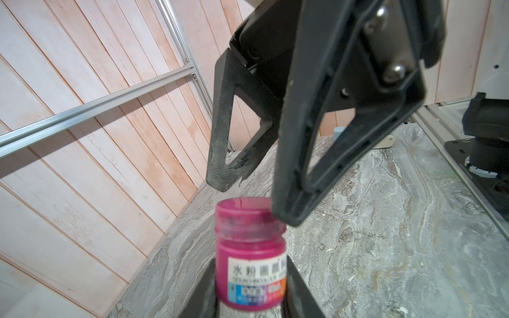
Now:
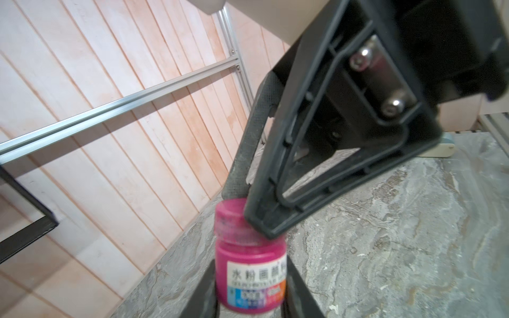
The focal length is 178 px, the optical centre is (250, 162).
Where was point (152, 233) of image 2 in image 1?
[108, 268]
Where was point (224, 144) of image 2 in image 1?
[187, 156]
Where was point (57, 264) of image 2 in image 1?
out of view
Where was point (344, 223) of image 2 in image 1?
[311, 221]
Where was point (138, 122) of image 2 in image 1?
[79, 142]
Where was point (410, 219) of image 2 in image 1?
[366, 207]
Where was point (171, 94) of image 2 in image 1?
[119, 107]
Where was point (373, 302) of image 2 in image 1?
[344, 295]
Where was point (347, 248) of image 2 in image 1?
[316, 245]
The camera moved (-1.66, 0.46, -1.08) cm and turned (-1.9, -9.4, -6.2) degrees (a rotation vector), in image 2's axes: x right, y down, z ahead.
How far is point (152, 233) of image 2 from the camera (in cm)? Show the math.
Same point in image 1: (108, 268)
Lens distortion: small, but non-square pixels can throw off triangulation
Depth: about 50.8 cm
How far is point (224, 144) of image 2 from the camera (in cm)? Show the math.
Same point in image 1: (187, 156)
Lens distortion: small
Without the rotation = (187, 156) rotated by (1.9, 9.4, 6.2) degrees = (219, 145)
Parallax in x = 219 - 224 = -5 px, too small to triangulate
Depth: about 71.7 cm
